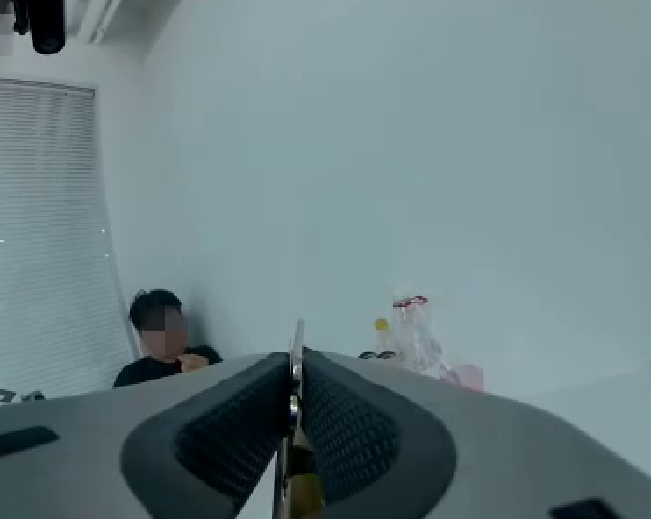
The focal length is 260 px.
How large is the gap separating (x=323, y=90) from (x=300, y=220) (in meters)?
0.239

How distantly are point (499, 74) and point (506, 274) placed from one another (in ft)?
0.924

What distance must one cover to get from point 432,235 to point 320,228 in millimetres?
199

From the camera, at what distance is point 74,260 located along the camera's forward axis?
32.55 inches

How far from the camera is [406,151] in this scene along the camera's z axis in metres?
0.376

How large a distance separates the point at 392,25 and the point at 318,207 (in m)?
0.316

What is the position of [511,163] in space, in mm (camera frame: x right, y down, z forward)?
(267, -127, 324)

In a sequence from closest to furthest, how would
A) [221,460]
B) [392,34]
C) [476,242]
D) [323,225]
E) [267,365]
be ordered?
[221,460] → [267,365] → [392,34] → [476,242] → [323,225]

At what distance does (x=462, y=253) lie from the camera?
0.393 m

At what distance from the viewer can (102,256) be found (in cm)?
90.4

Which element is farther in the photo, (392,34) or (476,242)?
(476,242)

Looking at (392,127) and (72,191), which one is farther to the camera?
(72,191)

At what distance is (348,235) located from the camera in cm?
47.1

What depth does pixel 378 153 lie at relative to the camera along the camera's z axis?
39.1cm

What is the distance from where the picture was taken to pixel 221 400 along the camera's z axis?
0.231 feet

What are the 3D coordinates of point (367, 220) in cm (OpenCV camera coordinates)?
(7.2, -6.6, 44.6)

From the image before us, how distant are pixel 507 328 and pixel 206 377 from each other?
391mm

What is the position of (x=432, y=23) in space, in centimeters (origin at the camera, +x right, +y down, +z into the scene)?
(15.2, -30.6, 26.2)

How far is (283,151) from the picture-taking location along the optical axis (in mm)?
440

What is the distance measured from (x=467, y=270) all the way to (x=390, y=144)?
0.750 ft

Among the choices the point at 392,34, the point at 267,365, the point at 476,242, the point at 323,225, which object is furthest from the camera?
the point at 323,225

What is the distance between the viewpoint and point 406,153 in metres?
0.377
